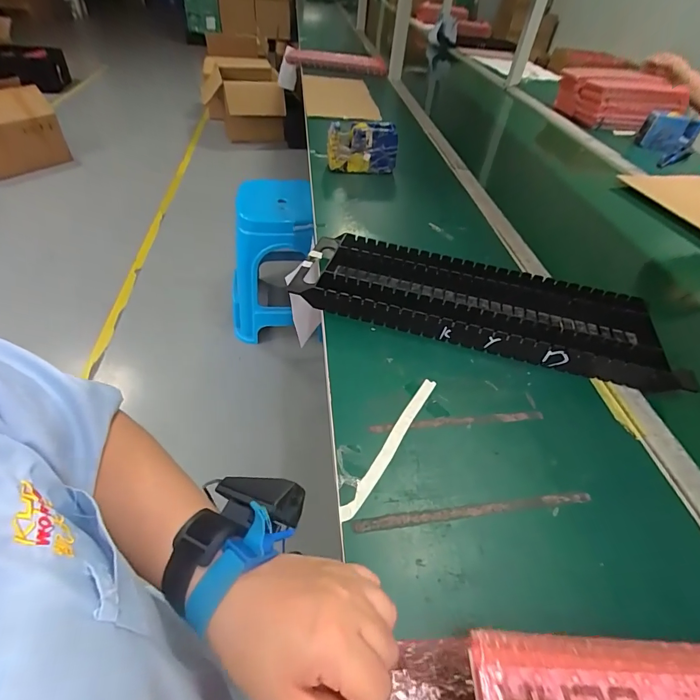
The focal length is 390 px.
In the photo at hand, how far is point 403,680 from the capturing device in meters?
0.242

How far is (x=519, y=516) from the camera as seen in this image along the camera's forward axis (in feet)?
1.054

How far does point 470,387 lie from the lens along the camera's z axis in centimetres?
41.1

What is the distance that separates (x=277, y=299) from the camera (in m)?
1.613

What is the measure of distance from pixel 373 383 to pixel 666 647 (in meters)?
0.280

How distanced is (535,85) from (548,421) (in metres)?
1.711

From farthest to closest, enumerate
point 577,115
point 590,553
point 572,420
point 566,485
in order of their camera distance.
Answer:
point 577,115 > point 572,420 > point 566,485 > point 590,553

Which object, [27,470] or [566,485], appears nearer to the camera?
[27,470]

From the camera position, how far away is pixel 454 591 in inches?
11.03

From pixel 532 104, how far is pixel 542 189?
0.954 ft

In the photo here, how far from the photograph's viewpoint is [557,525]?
318 millimetres

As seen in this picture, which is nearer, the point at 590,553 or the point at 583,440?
the point at 590,553

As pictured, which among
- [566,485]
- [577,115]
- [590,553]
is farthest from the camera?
[577,115]

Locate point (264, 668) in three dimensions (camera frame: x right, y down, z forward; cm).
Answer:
(-4.5, 16.9, 20.6)

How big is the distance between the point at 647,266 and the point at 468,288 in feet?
3.993

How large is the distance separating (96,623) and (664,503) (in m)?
0.417

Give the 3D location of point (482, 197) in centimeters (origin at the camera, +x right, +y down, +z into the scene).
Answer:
(25.0, -28.8, 73.2)

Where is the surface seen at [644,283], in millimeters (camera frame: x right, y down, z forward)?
(1016, -230, 1340)

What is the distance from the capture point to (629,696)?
21.0cm

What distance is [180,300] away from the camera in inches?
62.16

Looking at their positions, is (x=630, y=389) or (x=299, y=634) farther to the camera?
(x=630, y=389)

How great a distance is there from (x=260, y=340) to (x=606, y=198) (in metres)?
1.330

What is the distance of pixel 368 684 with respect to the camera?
0.203 meters
